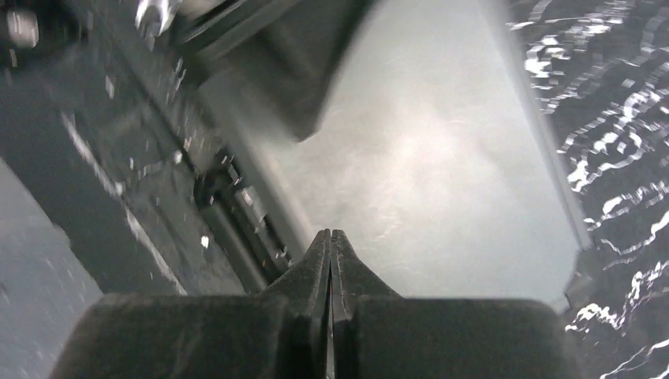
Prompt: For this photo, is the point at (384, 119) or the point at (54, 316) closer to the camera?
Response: the point at (384, 119)

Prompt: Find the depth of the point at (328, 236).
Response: around 14 cm

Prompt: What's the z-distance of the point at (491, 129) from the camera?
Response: around 24 cm

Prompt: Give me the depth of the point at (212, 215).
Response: around 29 cm

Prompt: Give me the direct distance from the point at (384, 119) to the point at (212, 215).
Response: around 16 cm

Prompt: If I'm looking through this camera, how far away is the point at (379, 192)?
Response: around 23 cm

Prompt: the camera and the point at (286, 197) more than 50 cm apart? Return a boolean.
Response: false

